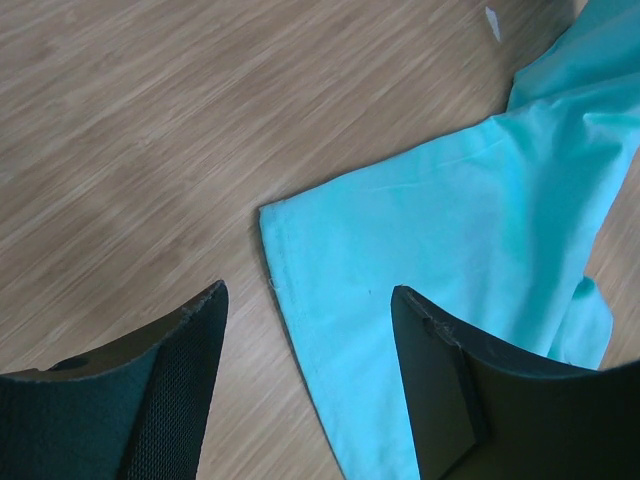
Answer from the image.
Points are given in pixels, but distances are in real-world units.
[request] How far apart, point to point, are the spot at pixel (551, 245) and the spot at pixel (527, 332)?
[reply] 75 millimeters
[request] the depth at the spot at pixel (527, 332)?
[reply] 323 millimeters
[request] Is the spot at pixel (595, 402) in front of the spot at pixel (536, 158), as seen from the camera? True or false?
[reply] True
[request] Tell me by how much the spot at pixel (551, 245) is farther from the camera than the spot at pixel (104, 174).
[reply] 124 millimeters
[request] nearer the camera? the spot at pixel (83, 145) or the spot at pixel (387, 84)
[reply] The spot at pixel (83, 145)
